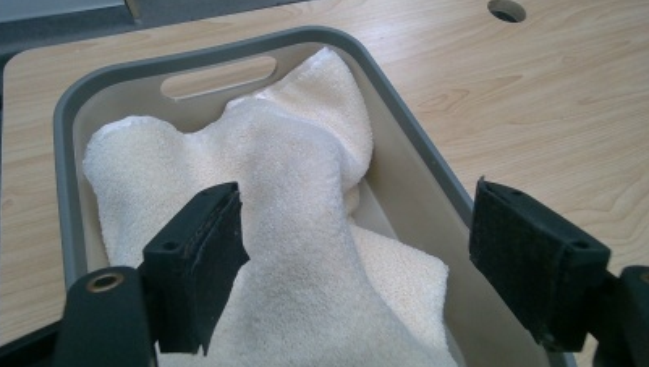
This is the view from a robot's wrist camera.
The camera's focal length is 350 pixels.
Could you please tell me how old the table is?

I'm afraid I can't tell the table's age from a photo.

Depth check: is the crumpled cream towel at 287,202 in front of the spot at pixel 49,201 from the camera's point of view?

yes

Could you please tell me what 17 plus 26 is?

17 plus 26 is 43.

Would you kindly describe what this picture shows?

A crumpled cream towel lies in a grey-rimmed tub on a light wood-grain table, with two gripper fingers in the foreground.

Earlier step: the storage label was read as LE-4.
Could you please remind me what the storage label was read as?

LE-4

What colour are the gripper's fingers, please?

Black

